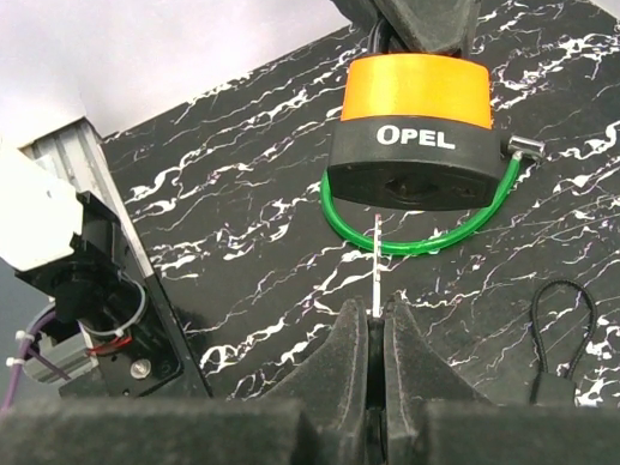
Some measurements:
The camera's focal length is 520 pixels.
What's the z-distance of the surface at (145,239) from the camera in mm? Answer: The depth of the surface at (145,239) is 625 mm.
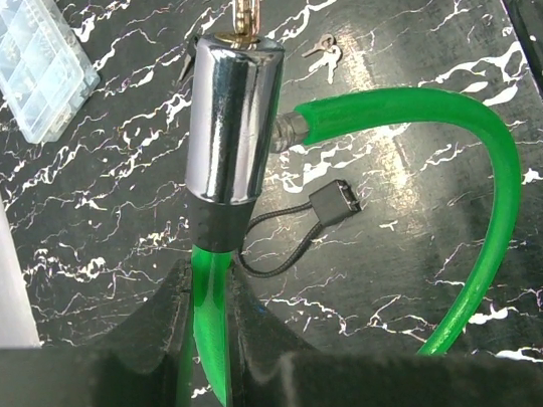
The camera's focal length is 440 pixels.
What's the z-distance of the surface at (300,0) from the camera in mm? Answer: The depth of the surface at (300,0) is 420 mm.
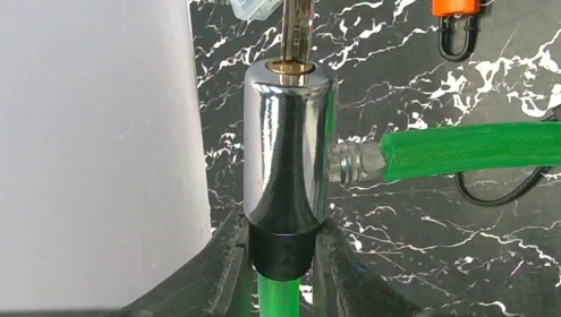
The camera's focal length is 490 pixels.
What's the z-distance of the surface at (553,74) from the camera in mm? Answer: The depth of the surface at (553,74) is 392 mm.
